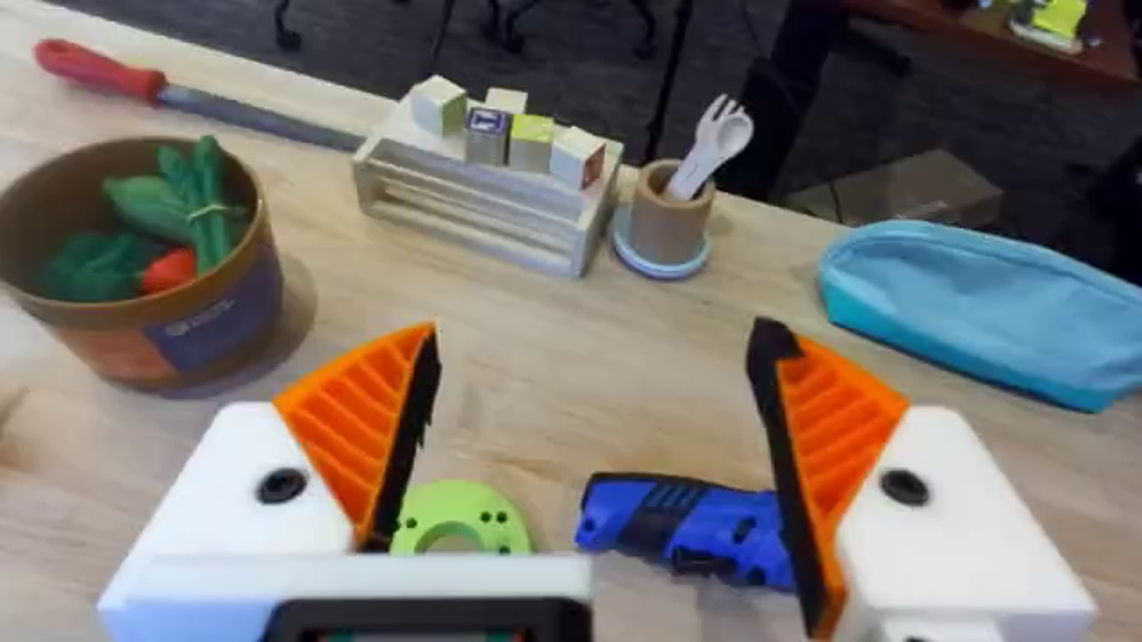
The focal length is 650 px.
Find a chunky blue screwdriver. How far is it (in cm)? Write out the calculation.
Pixel: (687, 528)
Edges: (683, 572), (697, 480)
Apparent span = sqrt((697 - 683)^2 + (572 - 480)^2) = 93 px
True span: about 4.9 cm
Distance = focal length * true span / apparent span = 650 * 4.9 / 93 = 34.2 cm
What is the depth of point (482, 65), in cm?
215.5
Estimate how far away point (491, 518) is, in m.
0.362
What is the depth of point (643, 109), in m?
2.115
